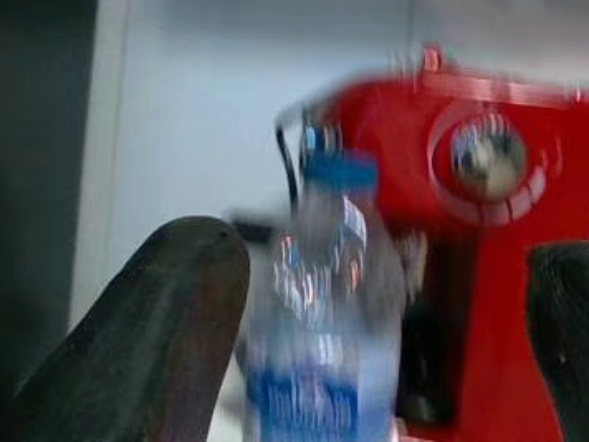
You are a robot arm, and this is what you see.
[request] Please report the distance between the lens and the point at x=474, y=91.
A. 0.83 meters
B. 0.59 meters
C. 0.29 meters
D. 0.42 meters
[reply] D.
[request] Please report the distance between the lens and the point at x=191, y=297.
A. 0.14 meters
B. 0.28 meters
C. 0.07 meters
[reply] C.
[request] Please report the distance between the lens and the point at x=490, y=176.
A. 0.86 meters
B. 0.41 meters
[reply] B.
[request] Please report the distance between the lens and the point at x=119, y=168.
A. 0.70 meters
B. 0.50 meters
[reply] A.
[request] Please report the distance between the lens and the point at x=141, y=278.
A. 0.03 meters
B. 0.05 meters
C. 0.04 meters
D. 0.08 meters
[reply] D.
